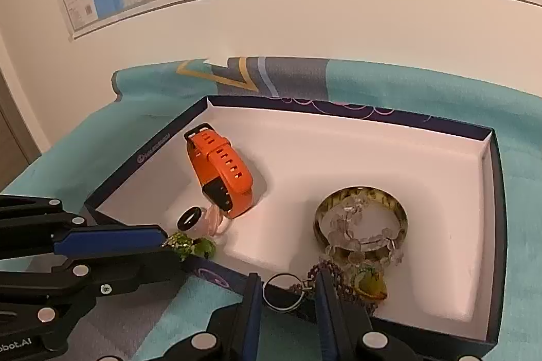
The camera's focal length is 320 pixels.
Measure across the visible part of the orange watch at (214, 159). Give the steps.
Real size: about 7.1 cm
Edge pixels: (198, 125), (242, 214)
Size in the image = sqrt((242 - 198)^2 + (214 - 125)^2) = 99 px
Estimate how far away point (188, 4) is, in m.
0.367
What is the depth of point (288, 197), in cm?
23.9
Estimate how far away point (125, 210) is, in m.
0.252
